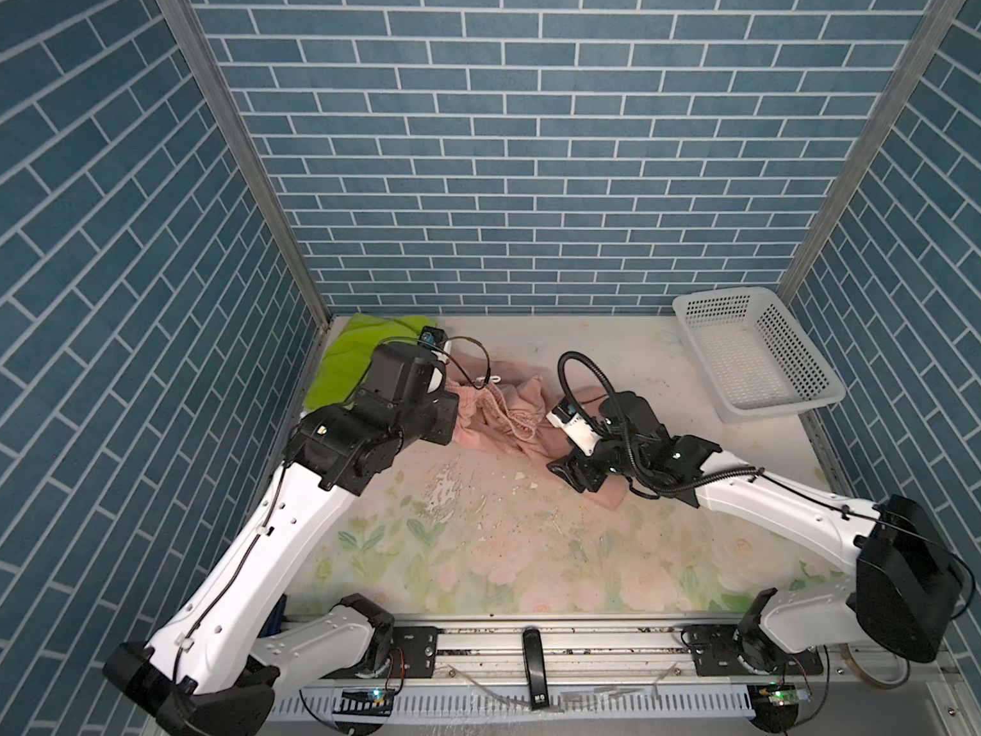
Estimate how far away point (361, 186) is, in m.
1.004
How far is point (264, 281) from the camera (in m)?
1.030
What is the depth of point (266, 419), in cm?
103.4
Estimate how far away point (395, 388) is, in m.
0.494
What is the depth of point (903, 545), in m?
0.477
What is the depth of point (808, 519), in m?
0.482
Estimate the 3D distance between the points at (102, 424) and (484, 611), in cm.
61.9
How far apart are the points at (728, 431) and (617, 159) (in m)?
0.622
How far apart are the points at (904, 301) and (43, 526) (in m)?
1.302
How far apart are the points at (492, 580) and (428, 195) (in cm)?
78.2
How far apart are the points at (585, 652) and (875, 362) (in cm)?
75.7
